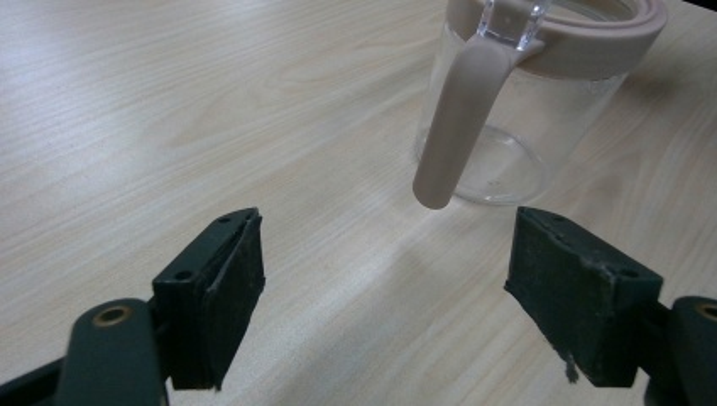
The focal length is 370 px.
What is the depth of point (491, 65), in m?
0.115
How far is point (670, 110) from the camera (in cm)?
26.7
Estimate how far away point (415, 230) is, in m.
0.179
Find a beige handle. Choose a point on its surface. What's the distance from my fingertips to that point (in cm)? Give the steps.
Where the fingertips would meet: pixel (389, 227), depth ≈ 11.4 cm
Beige handle: pixel (486, 60), depth ≈ 11.5 cm
Ahead = object depth − fingertip depth = 11.5 − 11.4 = 0.1 cm
Right of the fingertips ≈ 3.1 cm
Down from the fingertips ≈ -5.3 cm
Straight-line distance = √(ahead² + right² + down²) = √(0.1² + 3.1² + (-5.3)²) = 6.1 cm
